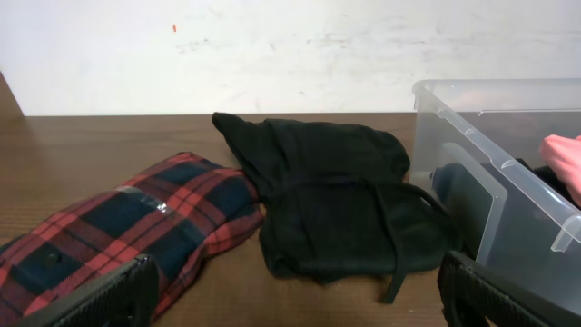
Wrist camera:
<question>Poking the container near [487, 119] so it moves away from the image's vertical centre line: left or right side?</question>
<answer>left</answer>
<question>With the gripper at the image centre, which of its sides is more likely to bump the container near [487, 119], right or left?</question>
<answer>right</answer>
